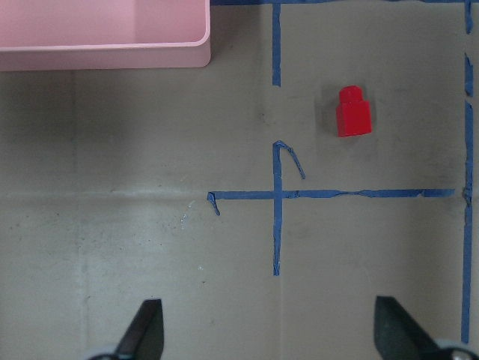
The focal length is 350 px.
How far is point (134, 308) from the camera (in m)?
0.446
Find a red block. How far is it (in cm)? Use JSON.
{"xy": [353, 112], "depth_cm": 40.1}
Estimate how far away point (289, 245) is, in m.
0.441
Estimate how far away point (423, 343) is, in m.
0.110
